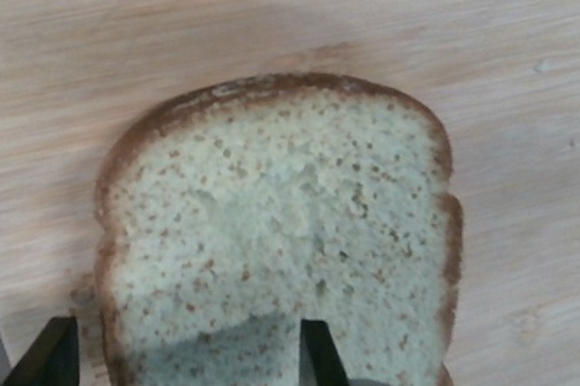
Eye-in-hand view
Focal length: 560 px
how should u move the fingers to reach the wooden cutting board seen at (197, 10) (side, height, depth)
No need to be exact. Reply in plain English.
I can touch the wooden cutting board seen at (197, 10) with my fingertips by moving 0 centimetres right, 10 centimetres up and 0 centimetres back.
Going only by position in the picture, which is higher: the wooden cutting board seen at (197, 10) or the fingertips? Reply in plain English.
The wooden cutting board seen at (197, 10) is higher in the picture.
